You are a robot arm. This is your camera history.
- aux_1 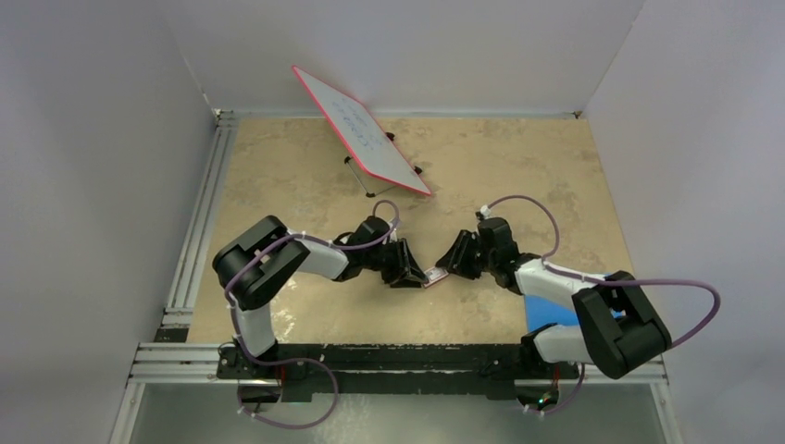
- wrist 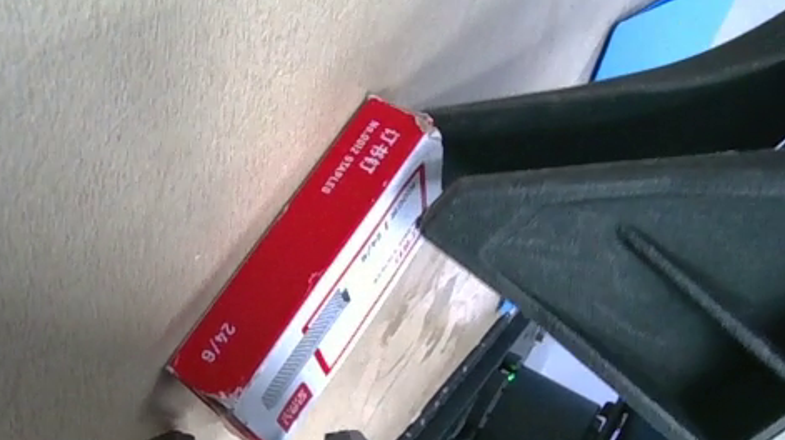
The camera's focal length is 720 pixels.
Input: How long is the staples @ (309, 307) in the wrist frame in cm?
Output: 7.0 cm
